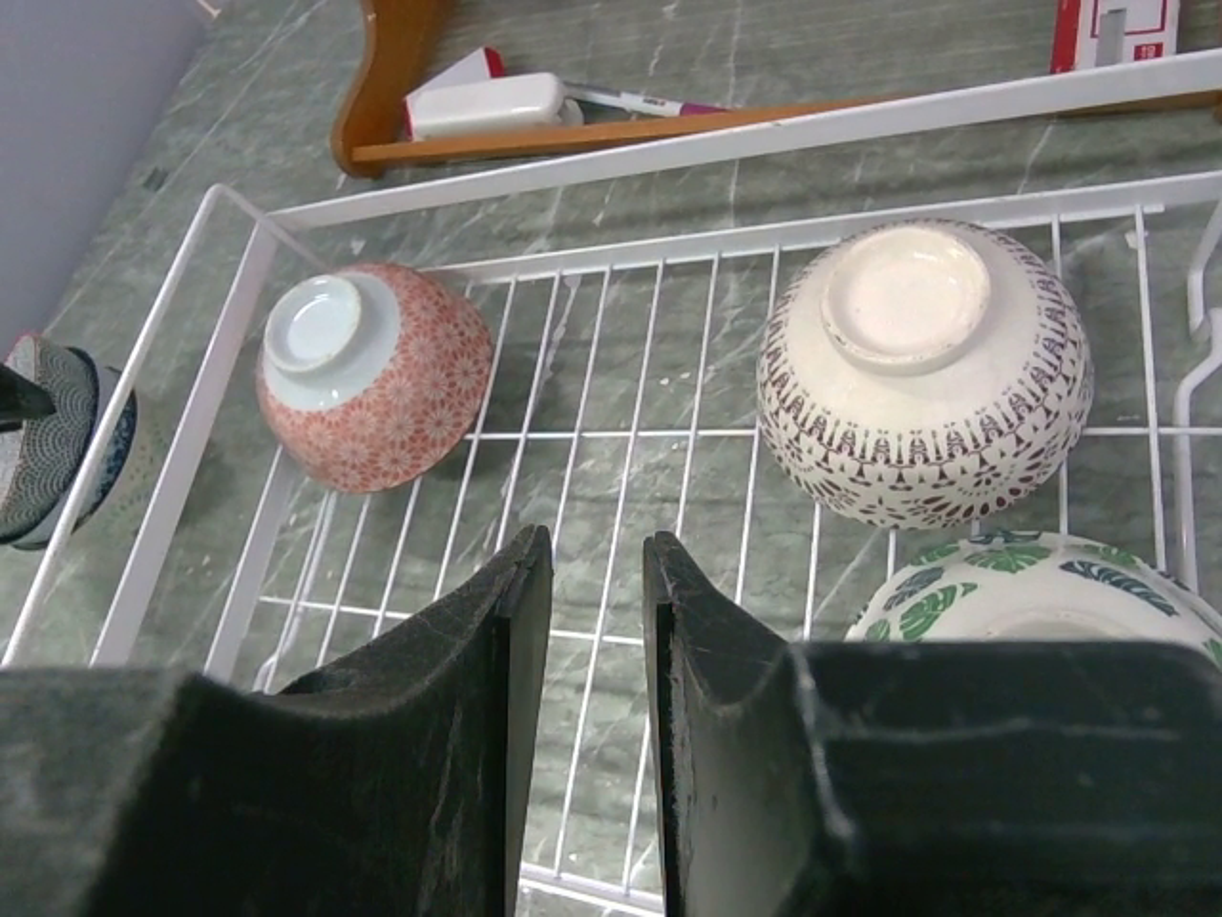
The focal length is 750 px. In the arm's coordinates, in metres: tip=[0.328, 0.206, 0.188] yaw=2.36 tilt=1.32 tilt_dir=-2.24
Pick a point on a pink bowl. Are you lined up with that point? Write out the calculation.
Pink bowl: pixel (373, 373)
Where the gripper would land if lowered straight down: (794, 661)
Error right in the picture ≈ -0.149 m
Error up in the picture ≈ 0.113 m
Picture right, in the arm's axes = (cos(yaw), sin(yaw)) = (cos(2.36), sin(2.36)) = (-0.710, 0.704)
Picture up, in the arm's axes = (-sin(yaw), cos(yaw)) = (-0.704, -0.710)
Move = error right * picture right + error up * picture up = -0.149 * (-0.710, 0.704) + 0.113 * (-0.704, -0.710) = (0.026, -0.185) m
Target = tip + move = (0.328, 0.206) + (0.026, -0.185) = (0.354, 0.021) m
Length of the move = sqrt(0.026^2 + (-0.185)^2) = 0.187 m
Lined up (within 0.02 m)? 0.187 >= 0.02, so no
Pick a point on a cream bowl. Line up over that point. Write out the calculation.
Cream bowl: pixel (927, 373)
Where the gripper would land if lowered straight down: (794, 661)
Error right in the picture ≈ 0.065 m
Error up in the picture ≈ 0.066 m
Picture right, in the arm's axes = (cos(yaw), sin(yaw)) = (cos(2.36), sin(2.36)) = (-0.710, 0.704)
Picture up, in the arm's axes = (-sin(yaw), cos(yaw)) = (-0.704, -0.710)
Move = error right * picture right + error up * picture up = 0.065 * (-0.710, 0.704) + 0.066 * (-0.704, -0.710) = (-0.093, -0.001) m
Target = tip + move = (0.328, 0.206) + (-0.093, -0.001) = (0.235, 0.205) m
Length of the move = sqrt((-0.093)^2 + (-0.001)^2) = 0.093 m
Lined up before the move (within 0.02 m)? 0.093 >= 0.02, so no
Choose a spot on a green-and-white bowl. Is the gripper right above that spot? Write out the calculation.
Green-and-white bowl: pixel (1041, 583)
Where the gripper would land if lowered straight down: (794, 661)
Error right in the picture ≈ 0.084 m
Error up in the picture ≈ 0.003 m
Picture right, in the arm's axes = (cos(yaw), sin(yaw)) = (cos(2.36), sin(2.36)) = (-0.710, 0.704)
Picture up, in the arm's axes = (-sin(yaw), cos(yaw)) = (-0.704, -0.710)
Move = error right * picture right + error up * picture up = 0.084 * (-0.710, 0.704) + 0.003 * (-0.704, -0.710) = (-0.062, 0.057) m
Target = tip + move = (0.328, 0.206) + (-0.062, 0.057) = (0.266, 0.263) m
Length of the move = sqrt((-0.062)^2 + 0.057^2) = 0.084 m
Lined up (within 0.02 m)? 0.084 >= 0.02, so no
